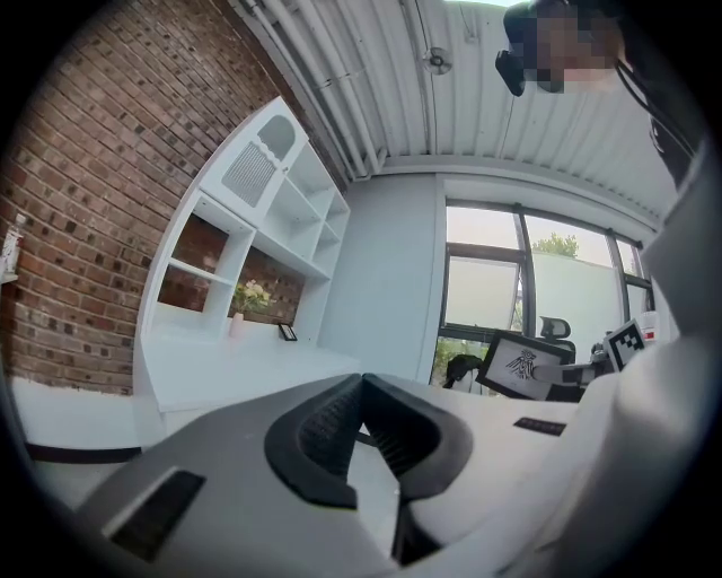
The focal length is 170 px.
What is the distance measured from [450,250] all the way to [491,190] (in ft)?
2.83

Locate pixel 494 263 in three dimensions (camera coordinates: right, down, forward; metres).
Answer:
(1.409, -0.237, 1.483)

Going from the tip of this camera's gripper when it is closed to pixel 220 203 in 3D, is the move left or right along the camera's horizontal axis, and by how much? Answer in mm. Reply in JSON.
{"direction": "left", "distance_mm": 502}

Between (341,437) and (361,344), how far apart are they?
1296mm

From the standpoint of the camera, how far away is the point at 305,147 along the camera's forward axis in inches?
31.95

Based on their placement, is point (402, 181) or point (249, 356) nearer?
point (249, 356)

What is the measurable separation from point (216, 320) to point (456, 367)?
1599 millimetres

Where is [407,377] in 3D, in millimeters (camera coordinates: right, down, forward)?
(361, 677, 1142)

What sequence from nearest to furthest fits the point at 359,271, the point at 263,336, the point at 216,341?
the point at 216,341
the point at 263,336
the point at 359,271

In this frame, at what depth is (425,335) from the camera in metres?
1.20

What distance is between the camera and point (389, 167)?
1.65 metres

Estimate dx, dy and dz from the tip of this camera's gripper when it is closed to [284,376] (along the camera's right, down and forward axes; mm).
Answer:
(-242, 231, 363)

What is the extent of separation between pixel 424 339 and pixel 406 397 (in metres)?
1.26

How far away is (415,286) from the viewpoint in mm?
1326

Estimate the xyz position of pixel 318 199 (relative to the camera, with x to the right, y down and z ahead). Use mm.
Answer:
(-289, -624, 1119)

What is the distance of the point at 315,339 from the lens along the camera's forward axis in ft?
3.77

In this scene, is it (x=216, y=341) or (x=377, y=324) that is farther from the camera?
(x=377, y=324)

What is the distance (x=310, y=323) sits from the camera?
3.917 ft

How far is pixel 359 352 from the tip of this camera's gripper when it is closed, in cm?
128.2

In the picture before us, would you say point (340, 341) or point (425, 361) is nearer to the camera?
point (425, 361)

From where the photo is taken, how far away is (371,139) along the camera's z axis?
1505 millimetres

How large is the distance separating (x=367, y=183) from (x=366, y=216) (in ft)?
1.70

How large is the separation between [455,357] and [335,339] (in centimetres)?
103.4

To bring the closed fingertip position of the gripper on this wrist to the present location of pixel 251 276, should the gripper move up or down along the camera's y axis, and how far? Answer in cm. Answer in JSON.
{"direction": "up", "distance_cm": 11.7}

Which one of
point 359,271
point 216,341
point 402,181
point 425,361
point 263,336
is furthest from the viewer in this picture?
point 402,181

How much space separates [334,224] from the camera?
1361 mm

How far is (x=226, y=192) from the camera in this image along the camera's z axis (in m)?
0.47
